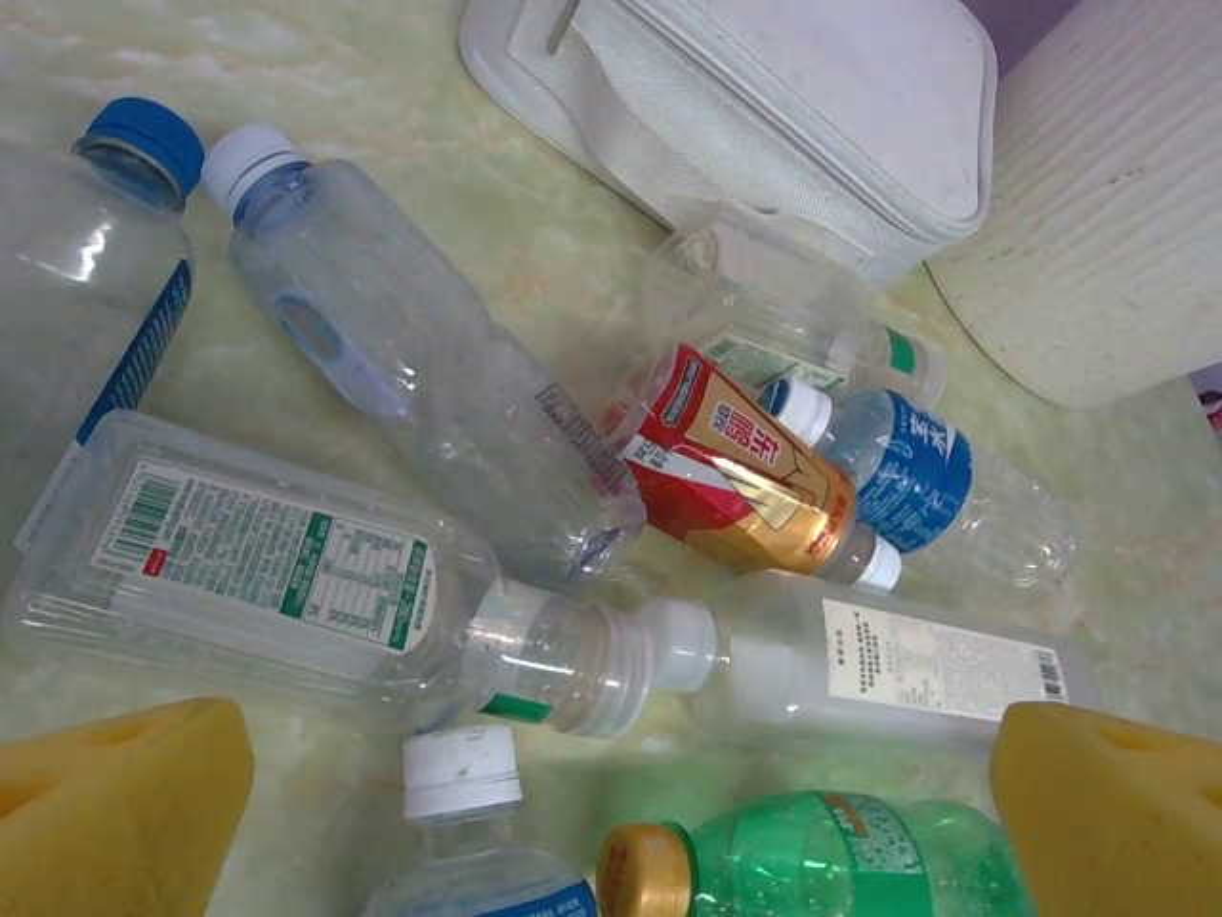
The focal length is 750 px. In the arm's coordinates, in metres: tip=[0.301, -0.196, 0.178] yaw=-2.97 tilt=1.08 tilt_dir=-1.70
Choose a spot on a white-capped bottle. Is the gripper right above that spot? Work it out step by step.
White-capped bottle: at (459, 776)
Where the gripper would land: (354, 782)
Offset right in the image ≈ 0.017 m
Offset up in the image ≈ -0.001 m
Image right, in the arm's axes = (cos(yaw), sin(yaw)) = (cos(-2.97), sin(-2.97)) = (-0.985, -0.171)
Image up, in the arm's axes = (-sin(yaw), cos(yaw)) = (0.171, -0.985)
Move = offset right · image right + offset up · image up = 0.017 · (-0.985, -0.171) + (-0.001) · (0.171, -0.985) = (-0.017, -0.002) m
Goal = tip + move = (0.301, -0.196) + (-0.017, -0.002) = (0.284, -0.198) m
Distance to move = √((-0.017)² + (-0.002)²) = 0.017 m
Lined up (within 0.02 m)? 0.017 < 0.02, so yes
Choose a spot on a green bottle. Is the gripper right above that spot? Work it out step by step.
Green bottle: at (862, 862)
Where the gripper would land: (354, 782)
Offset right in the image ≈ 0.139 m
Offset up in the image ≈ -0.019 m
Image right, in the arm's axes = (cos(yaw), sin(yaw)) = (cos(-2.97), sin(-2.97)) = (-0.985, -0.171)
Image up, in the arm's axes = (-sin(yaw), cos(yaw)) = (0.171, -0.985)
Move = offset right · image right + offset up · image up = 0.139 · (-0.985, -0.171) + (-0.019) · (0.171, -0.985) = (-0.140, -0.005) m
Goal = tip + move = (0.301, -0.196) + (-0.140, -0.005) = (0.161, -0.201) m
Distance to move = √((-0.140)² + (-0.005)²) = 0.140 m
Lined up (within 0.02 m)? 0.140 ≥ 0.02, so no
